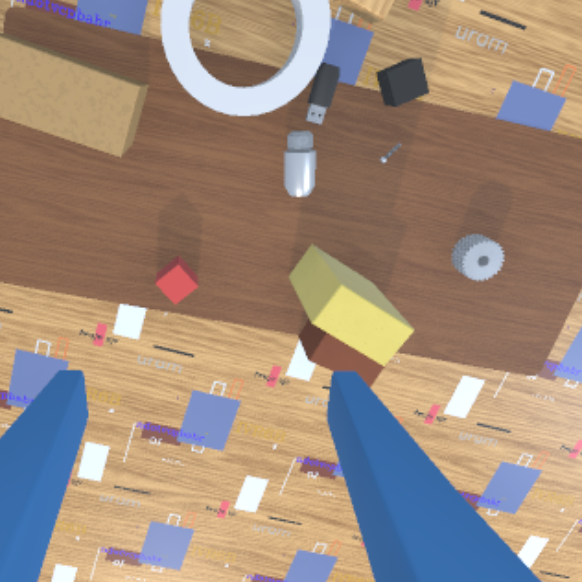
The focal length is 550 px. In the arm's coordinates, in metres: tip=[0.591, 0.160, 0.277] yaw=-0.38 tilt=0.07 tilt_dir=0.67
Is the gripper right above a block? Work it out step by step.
Block: pixel (177, 280)
Spot straight below the gripper: (196, 195)
Gap right in the picture ≈ -0.016 m
Gap up in the picture ≈ -0.062 m
Picture right, in the arm's axes = (cos(yaw), sin(yaw)) = (cos(-0.38), sin(-0.38)) = (0.929, -0.371)
Picture up, in the arm's axes = (-sin(yaw), cos(yaw)) = (0.371, 0.929)
Move = gap right × picture right + gap up × picture up = -0.016 × (0.929, -0.371) + (-0.062) × (0.371, 0.929) = (-0.038, -0.052) m
Target = tip + move = (0.591, 0.160) + (-0.038, -0.052) = (0.553, 0.108) m
Distance to move = √((-0.038)² + (-0.052)²) = 0.064 m
Lined up (within 0.02 m)? 0.064 ≥ 0.02, so no
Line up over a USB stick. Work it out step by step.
USB stick: pixel (323, 93)
Spot straight below the gripper: (196, 195)
Gap right in the picture ≈ 0.090 m
Gap up in the picture ≈ 0.076 m
Picture right, in the arm's axes = (cos(yaw), sin(yaw)) = (cos(-0.38), sin(-0.38)) = (0.929, -0.371)
Picture up, in the arm's axes = (-sin(yaw), cos(yaw)) = (0.371, 0.929)
Move = gap right × picture right + gap up × picture up = 0.090 × (0.929, -0.371) + 0.076 × (0.371, 0.929) = (0.112, 0.037) m
Target = tip + move = (0.591, 0.160) + (0.112, 0.037) = (0.703, 0.197) m
Distance to move = √(0.112² + 0.037²) = 0.118 m
Lined up before moving (within 0.02 m)? 0.118 ≥ 0.02, so no
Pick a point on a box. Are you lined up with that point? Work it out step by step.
Box: pixel (349, 306)
Spot straight below the gripper: (196, 195)
Gap right in the picture ≈ 0.100 m
Gap up in the picture ≈ -0.055 m
Picture right, in the arm's axes = (cos(yaw), sin(yaw)) = (cos(-0.38), sin(-0.38)) = (0.929, -0.371)
Picture up, in the arm's axes = (-sin(yaw), cos(yaw)) = (0.371, 0.929)
Move = gap right × picture right + gap up × picture up = 0.100 × (0.929, -0.371) + (-0.055) × (0.371, 0.929) = (0.072, -0.088) m
Target = tip + move = (0.591, 0.160) + (0.072, -0.088) = (0.663, 0.072) m
Distance to move = √(0.072² + (-0.088)²) = 0.114 m
Lined up (within 0.02 m)? 0.114 ≥ 0.02, so no
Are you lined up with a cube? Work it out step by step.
Cube: pixel (402, 81)
Spot straight below the gripper: (196, 195)
Gap right in the picture ≈ 0.142 m
Gap up in the picture ≈ 0.084 m
Picture right, in the arm's axes = (cos(yaw), sin(yaw)) = (cos(-0.38), sin(-0.38)) = (0.929, -0.371)
Picture up, in the arm's axes = (-sin(yaw), cos(yaw)) = (0.371, 0.929)
Move = gap right × picture right + gap up × picture up = 0.142 × (0.929, -0.371) + 0.084 × (0.371, 0.929) = (0.163, 0.025) m
Target = tip + move = (0.591, 0.160) + (0.163, 0.025) = (0.754, 0.185) m
Distance to move = √(0.163² + 0.025²) = 0.165 m
Lined up (within 0.02 m)? 0.165 ≥ 0.02, so no
